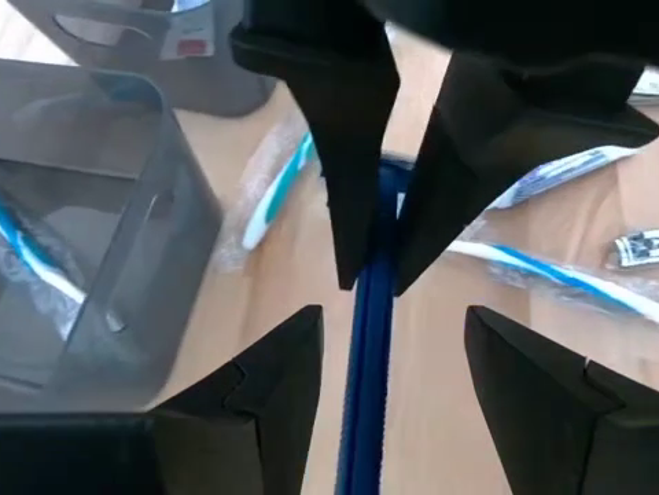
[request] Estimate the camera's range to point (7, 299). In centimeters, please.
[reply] 24.2
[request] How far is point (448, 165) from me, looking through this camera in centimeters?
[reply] 10.3
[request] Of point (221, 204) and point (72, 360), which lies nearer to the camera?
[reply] point (72, 360)
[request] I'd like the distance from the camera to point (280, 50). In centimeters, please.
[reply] 7.2
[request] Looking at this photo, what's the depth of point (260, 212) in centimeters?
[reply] 23.4
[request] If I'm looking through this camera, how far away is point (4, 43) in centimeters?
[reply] 32.9
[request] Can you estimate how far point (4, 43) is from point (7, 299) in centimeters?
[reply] 20.2
